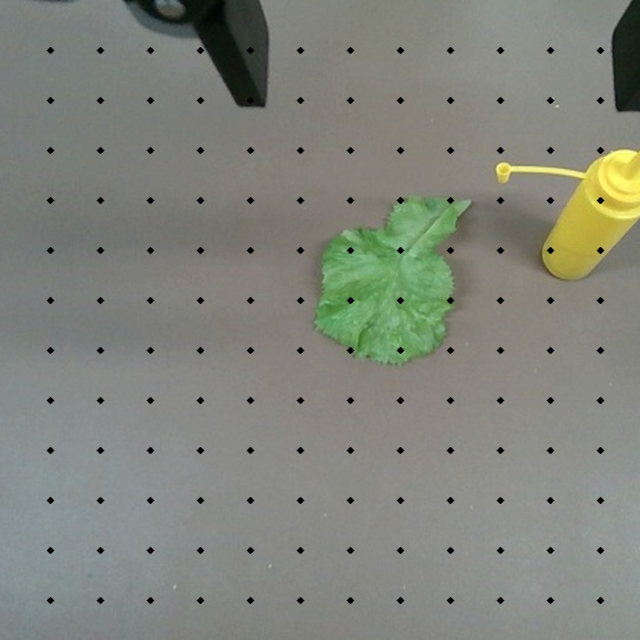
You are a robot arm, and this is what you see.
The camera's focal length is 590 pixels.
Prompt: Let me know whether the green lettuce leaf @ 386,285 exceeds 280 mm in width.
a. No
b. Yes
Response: a

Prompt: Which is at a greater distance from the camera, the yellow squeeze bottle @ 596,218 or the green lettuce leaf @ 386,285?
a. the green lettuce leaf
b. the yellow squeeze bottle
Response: a

